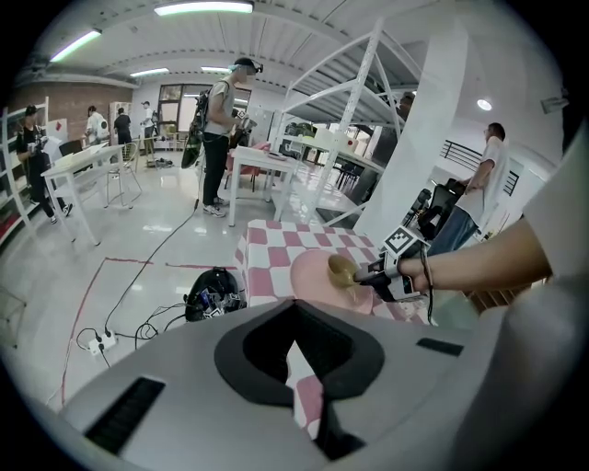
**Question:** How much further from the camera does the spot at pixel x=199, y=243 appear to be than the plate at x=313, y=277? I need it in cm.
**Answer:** 78

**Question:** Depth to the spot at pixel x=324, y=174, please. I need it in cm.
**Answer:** 82

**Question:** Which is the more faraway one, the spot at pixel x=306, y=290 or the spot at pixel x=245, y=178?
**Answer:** spot at pixel x=245, y=178

